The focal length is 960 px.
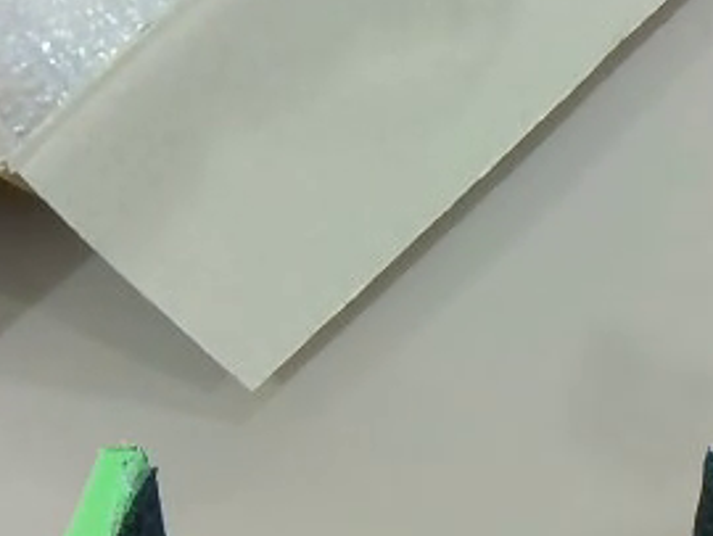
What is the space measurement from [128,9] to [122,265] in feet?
0.43

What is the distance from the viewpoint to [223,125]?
32.5 cm

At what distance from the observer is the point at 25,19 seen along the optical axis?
396 millimetres

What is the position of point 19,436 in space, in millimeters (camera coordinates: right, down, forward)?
(-146, 73, 392)

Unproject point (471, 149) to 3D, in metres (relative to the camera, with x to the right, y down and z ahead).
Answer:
(0.044, -0.046, 0.364)

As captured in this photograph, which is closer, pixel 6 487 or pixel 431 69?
pixel 431 69

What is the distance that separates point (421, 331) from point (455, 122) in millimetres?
89

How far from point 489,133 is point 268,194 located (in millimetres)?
91

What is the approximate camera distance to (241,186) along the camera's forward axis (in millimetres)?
334

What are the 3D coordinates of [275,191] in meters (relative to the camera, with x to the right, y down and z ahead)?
(-0.029, -0.027, 0.340)

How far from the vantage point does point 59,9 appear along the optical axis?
1.302 feet

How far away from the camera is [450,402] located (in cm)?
38.9

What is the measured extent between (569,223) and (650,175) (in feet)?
0.14

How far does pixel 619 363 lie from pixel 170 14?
228 millimetres

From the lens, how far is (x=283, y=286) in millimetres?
355

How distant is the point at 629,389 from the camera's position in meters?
0.39

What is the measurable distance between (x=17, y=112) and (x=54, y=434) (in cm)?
13.7

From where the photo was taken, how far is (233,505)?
1.271 feet

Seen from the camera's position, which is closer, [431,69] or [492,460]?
[431,69]

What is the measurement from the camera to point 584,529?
38.3 centimetres
